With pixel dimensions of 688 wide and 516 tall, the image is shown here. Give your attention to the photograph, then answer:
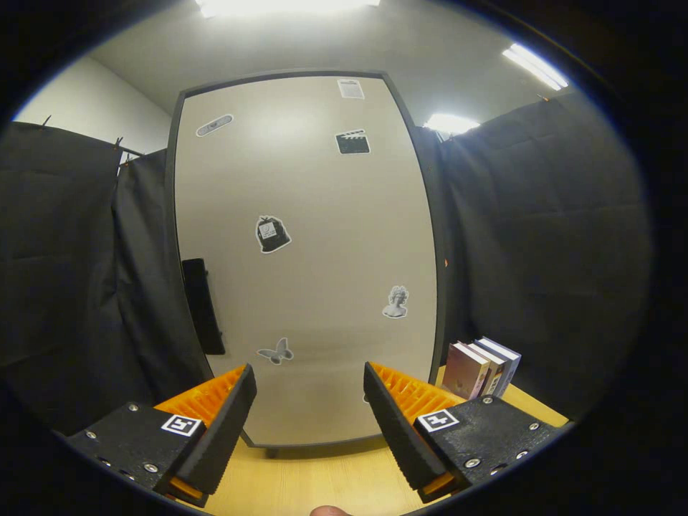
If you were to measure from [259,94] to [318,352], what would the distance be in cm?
47.1

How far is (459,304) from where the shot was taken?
1003 millimetres

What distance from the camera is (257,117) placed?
10.81 inches

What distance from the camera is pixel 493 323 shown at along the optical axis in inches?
32.40

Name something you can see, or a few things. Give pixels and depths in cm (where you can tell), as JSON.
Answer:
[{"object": "tall beige cabinet door", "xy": [305, 258], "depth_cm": 29.9}, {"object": "wooden table", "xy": [312, 476]}]

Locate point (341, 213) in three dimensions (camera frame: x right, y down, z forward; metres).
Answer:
(-0.002, -0.067, 0.304)

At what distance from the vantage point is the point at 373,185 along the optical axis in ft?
1.01

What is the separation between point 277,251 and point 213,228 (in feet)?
0.31

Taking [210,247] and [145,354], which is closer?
[210,247]

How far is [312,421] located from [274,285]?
0.29 meters

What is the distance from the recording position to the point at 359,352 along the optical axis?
319mm

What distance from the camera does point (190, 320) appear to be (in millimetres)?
261

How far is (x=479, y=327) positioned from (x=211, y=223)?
1.08 meters

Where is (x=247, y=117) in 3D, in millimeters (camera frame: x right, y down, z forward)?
(-134, -246, 272)

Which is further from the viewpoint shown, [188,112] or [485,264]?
[485,264]

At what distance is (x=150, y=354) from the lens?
2.503 feet

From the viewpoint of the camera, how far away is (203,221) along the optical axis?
27.1cm
